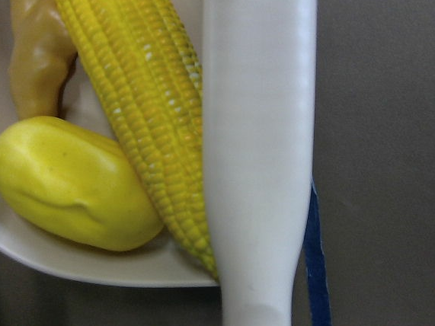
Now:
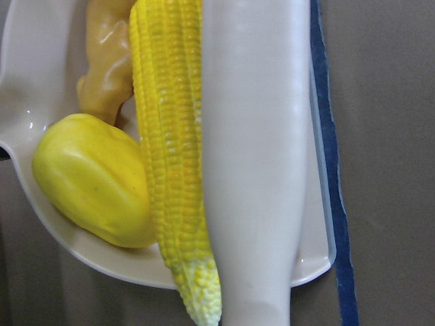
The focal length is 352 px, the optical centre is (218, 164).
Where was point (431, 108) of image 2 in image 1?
[413, 71]
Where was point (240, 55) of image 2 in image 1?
moved
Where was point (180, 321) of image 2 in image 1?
[130, 320]
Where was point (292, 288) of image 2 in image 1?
hidden
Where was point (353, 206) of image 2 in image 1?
[325, 186]
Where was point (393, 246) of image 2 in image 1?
[369, 230]
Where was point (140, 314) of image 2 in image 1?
[85, 314]
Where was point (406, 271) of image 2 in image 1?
[383, 258]
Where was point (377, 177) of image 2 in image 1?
[352, 151]
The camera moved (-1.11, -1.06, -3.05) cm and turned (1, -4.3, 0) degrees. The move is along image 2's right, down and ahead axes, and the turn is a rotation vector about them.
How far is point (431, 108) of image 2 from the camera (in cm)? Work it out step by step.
In image 1: (413, 71)
Lens distortion: small
With the camera's turn undone = (413, 71) rotated by (-1, 4.3, 0) degrees = (448, 73)
Shift in y = 73 - 108 = -35 px
Pixels from centre = 73 - 164 = -91 px
Depth = (focal length · move down - pixels from centre · move ahead) / shift = (352 · (-1.06) - (-91) · (-3.05)) / (-35) = (-373.12 - 277.55) / (-35) = -650.67 / (-35) = 18.6 cm
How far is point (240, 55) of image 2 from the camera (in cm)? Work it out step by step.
In image 1: it moved, so can't triangulate
Depth by eye ≈ 9.6 cm
